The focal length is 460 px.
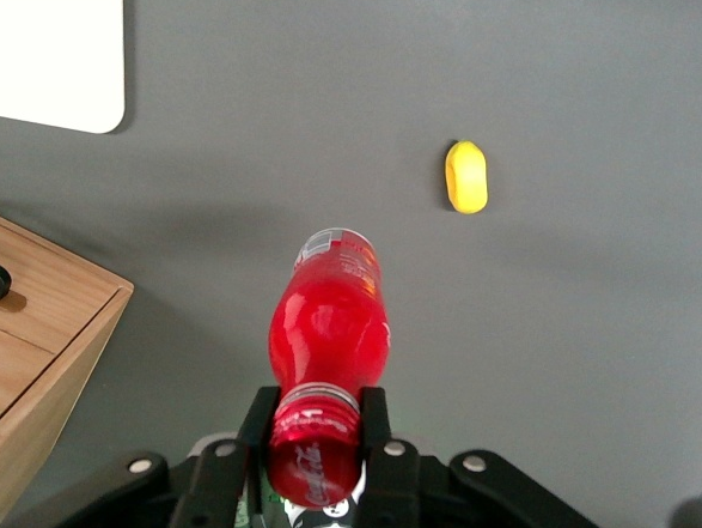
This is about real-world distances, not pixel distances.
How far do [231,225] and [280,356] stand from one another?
0.438m

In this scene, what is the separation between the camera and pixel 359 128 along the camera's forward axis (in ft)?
1.753

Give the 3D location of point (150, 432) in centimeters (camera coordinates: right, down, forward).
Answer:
(-31.7, 26.6, 72.2)

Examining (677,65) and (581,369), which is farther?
(581,369)

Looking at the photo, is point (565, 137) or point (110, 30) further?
point (565, 137)

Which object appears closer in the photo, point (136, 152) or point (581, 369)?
point (136, 152)

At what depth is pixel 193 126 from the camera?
0.524m

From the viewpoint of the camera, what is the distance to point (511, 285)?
25.04 inches

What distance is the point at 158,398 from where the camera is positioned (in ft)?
2.273

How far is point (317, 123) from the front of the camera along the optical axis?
52.9 cm

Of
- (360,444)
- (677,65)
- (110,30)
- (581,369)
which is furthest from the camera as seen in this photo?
(581,369)

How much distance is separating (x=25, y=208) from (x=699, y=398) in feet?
3.337

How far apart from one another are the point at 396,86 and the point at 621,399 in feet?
1.979

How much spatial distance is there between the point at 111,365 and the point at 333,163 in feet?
1.435

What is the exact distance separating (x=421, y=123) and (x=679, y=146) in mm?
322

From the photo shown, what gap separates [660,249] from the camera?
0.623 metres

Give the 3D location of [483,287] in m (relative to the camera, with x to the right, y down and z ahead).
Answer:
(0.182, 0.033, 0.636)

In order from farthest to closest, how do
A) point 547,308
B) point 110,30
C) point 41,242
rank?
point 547,308, point 41,242, point 110,30

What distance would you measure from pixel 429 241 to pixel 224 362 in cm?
34.1

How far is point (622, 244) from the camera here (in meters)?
0.617

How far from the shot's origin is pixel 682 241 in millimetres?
619

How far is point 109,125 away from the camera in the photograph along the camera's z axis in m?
0.513

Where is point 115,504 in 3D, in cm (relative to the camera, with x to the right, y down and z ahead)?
(-4.8, 4.9, 9.3)
